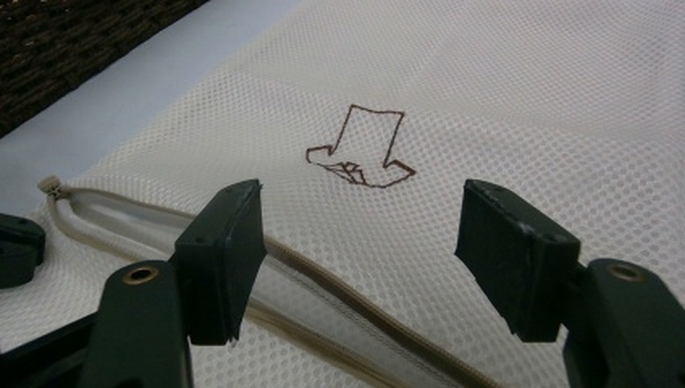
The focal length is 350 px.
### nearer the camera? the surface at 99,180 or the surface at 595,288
surface at 595,288

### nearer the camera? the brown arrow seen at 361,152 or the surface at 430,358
surface at 430,358

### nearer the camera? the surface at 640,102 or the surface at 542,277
surface at 542,277

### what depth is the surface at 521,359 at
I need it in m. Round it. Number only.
0.10

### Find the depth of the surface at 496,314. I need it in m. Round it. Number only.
0.12

